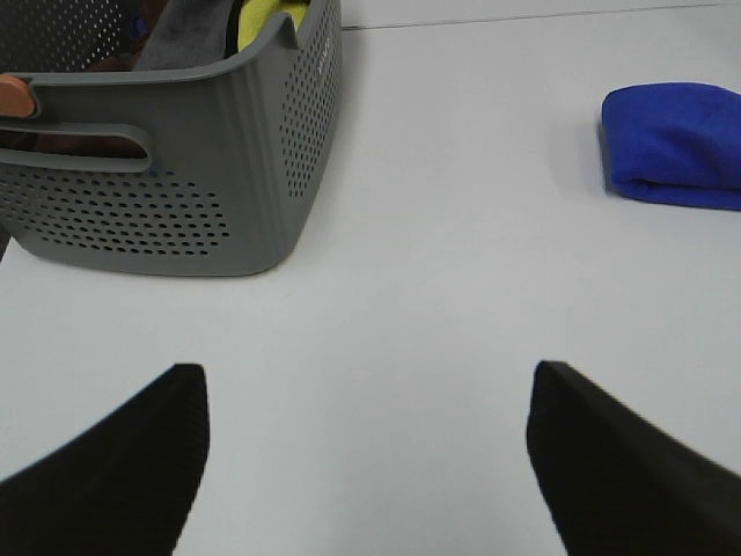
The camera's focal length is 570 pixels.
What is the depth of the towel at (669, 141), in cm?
50.9
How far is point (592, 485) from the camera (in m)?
0.09
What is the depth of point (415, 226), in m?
0.48
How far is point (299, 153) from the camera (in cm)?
43.9
